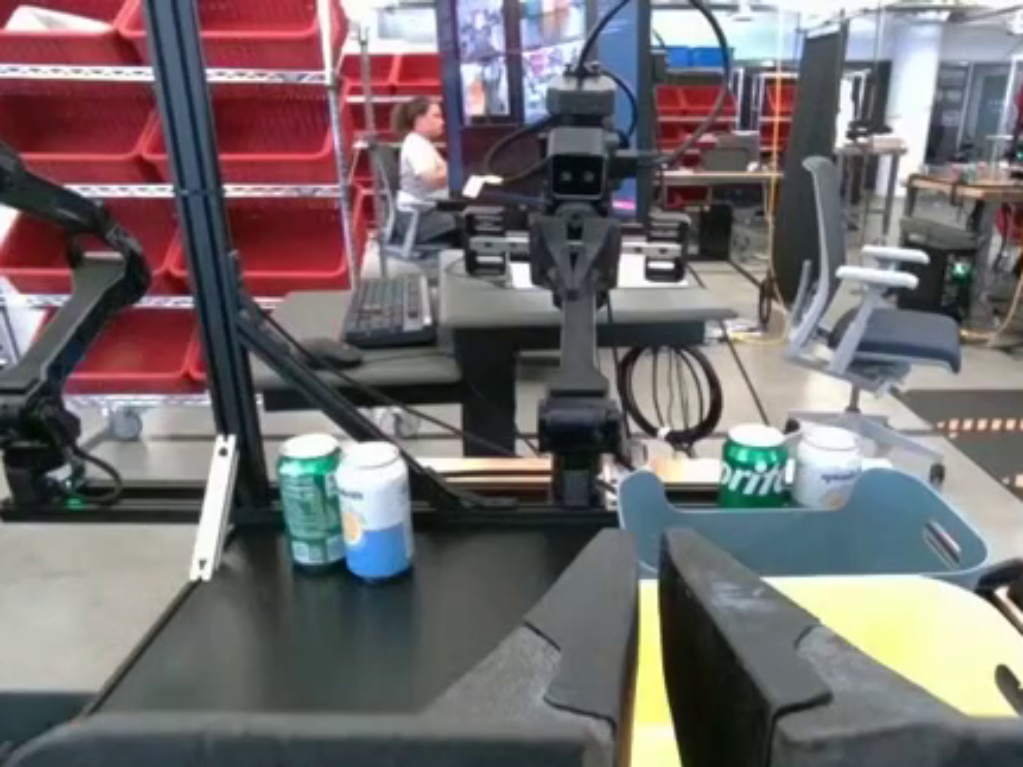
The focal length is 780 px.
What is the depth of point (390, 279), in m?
1.558
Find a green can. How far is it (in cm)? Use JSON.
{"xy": [309, 452], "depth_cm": 71.9}
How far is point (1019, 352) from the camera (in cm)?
401.5
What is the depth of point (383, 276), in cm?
156.3
